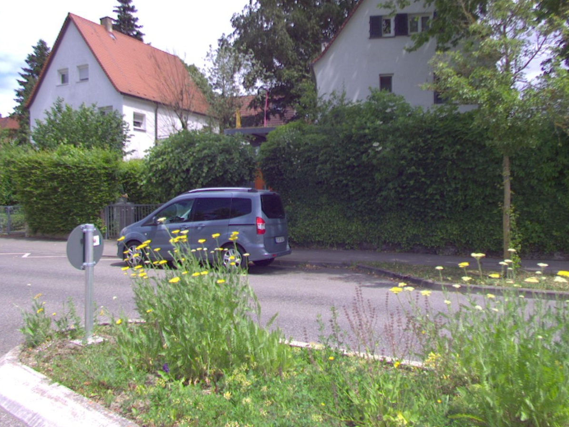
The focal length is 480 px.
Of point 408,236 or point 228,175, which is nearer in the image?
point 408,236

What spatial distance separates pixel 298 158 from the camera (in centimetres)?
1283

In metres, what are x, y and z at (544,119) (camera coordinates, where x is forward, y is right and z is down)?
(7.55, 4.13, -1.45)

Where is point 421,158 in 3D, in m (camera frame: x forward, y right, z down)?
(11.40, 3.29, -1.30)

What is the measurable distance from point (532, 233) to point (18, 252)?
583 inches

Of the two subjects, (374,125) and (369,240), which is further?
(369,240)

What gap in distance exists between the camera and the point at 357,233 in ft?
41.0

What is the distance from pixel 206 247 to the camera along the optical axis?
32.9 ft

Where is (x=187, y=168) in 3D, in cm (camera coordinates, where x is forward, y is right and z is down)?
(1389, -285, -129)

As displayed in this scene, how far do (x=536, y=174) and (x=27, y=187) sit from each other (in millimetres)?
16696

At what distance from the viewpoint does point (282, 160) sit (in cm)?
1306

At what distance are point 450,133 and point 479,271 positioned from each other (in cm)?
356

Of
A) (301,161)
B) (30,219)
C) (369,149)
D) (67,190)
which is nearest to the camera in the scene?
(369,149)

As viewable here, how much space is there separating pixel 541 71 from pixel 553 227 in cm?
457

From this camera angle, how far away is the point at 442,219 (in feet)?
38.1

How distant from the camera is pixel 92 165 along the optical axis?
53.8ft

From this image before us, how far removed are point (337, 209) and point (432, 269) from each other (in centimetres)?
373

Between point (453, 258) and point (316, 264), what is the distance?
322 centimetres

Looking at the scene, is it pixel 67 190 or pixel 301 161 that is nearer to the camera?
pixel 301 161

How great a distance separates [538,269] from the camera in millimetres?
9370

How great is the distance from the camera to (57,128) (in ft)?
73.8

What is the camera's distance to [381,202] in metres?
11.8

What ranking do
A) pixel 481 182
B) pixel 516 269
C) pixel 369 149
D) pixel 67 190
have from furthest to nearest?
pixel 67 190
pixel 369 149
pixel 481 182
pixel 516 269
